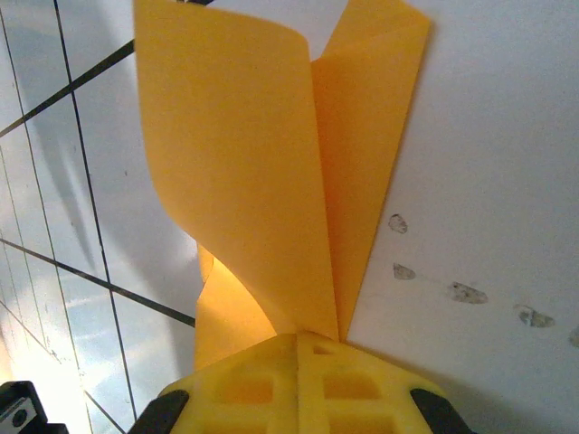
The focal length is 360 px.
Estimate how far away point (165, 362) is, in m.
0.157
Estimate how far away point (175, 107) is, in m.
0.061
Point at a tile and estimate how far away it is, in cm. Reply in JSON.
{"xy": [52, 130], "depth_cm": 20.0}
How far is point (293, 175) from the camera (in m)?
0.069
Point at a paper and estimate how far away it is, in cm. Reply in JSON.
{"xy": [244, 137], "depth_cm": 6.5}
